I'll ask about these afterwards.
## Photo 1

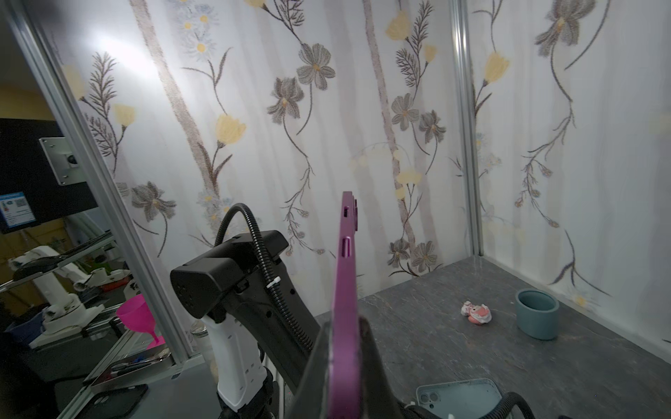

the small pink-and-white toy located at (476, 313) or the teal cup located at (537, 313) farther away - the small pink-and-white toy
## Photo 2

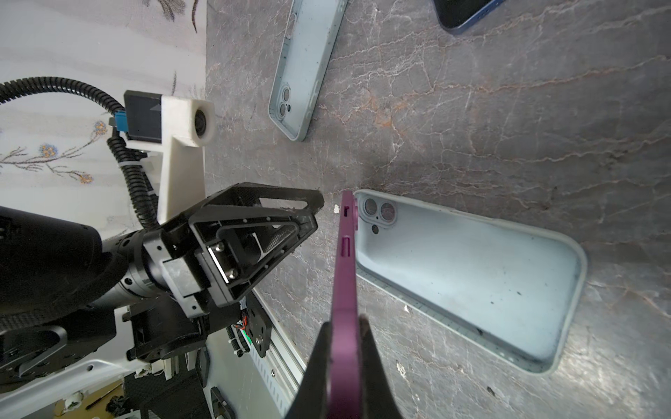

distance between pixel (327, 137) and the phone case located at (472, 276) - 0.171 meters
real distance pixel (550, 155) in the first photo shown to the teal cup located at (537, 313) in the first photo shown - 0.354 meters
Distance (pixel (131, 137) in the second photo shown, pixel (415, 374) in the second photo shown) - 0.264 meters
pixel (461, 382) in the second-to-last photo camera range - 0.474 meters
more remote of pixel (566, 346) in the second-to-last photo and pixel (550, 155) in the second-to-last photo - pixel (550, 155) in the second-to-last photo
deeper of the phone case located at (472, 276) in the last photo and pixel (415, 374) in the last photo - pixel (415, 374) in the last photo
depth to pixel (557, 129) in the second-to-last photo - 0.557 meters
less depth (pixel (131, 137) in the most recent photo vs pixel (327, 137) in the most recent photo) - pixel (131, 137) in the most recent photo
